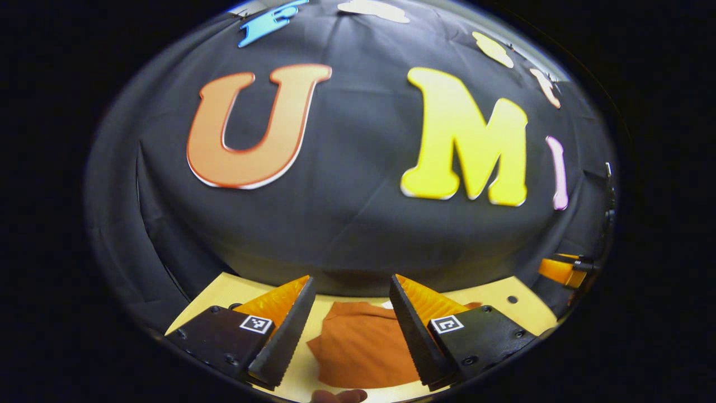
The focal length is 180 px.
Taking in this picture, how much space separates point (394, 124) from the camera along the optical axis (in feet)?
0.976

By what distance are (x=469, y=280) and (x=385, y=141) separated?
51.8cm

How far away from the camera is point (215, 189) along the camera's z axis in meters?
0.308

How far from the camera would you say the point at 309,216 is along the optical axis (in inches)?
13.35

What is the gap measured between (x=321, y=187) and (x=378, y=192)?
0.349 feet

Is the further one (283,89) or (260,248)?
(260,248)

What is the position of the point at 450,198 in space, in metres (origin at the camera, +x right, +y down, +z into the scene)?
(0.196, -0.018, 0.333)

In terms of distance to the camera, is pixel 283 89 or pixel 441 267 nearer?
pixel 283 89

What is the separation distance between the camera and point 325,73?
272 millimetres

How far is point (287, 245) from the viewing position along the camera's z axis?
0.351 meters

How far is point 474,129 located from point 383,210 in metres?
0.297

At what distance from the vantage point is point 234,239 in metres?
0.340

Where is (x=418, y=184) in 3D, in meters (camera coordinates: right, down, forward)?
(0.119, -0.045, 0.322)

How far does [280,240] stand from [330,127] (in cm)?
27.9

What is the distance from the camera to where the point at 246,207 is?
12.79 inches

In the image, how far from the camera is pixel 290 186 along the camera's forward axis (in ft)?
1.070
